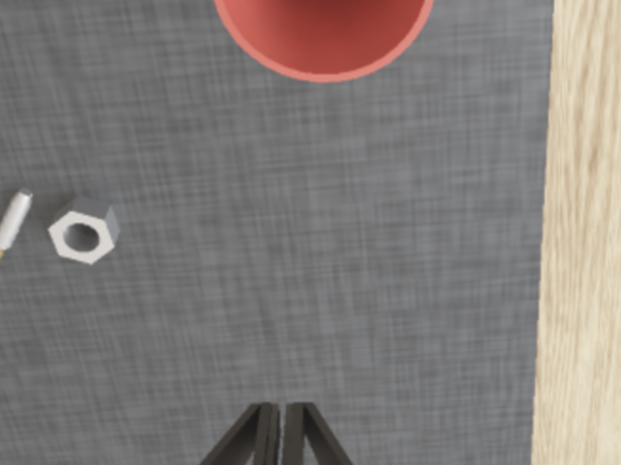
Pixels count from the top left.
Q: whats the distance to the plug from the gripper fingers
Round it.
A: 41 cm
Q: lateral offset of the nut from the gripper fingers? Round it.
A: Left by 15 cm
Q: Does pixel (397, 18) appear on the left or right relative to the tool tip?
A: Right
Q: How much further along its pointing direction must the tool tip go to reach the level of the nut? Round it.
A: 32 cm
